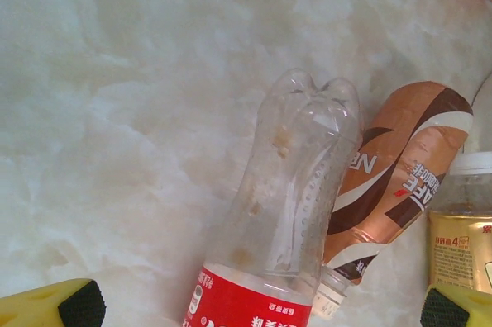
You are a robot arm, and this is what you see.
<question>Which side of the gold-labelled bottle at (479,246) needs a block so the Coca-Cola bottle at (277,243) can't slide sideways into it, right or left, from the camera's view?</question>
<answer>Left.</answer>
<question>Someone told to hand over the left one of the gold-labelled bottle at (479,246) and the Coca-Cola bottle at (277,243), as seen in this photo, gives the gold-labelled bottle at (479,246). Was that wrong?</question>
<answer>Yes.</answer>
